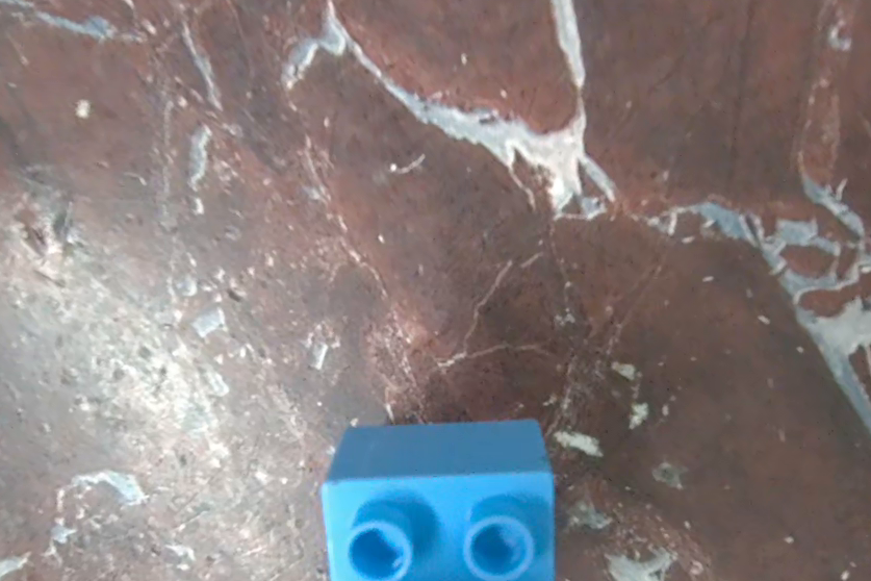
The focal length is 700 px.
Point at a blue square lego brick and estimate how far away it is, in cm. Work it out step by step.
Pixel: (439, 494)
Edge pixels: (326, 526), (553, 513)
Size in pixels = √((553 − 326)² + (526 − 513)²) = 227 px
Actual size ≈ 3.1 cm
Distance from the camera = focal length × actual size ÷ size in pixels = 700 × 3.1 ÷ 227 = 9.6 cm
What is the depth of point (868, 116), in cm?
13.4
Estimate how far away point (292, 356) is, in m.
0.150
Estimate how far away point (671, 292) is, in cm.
14.5
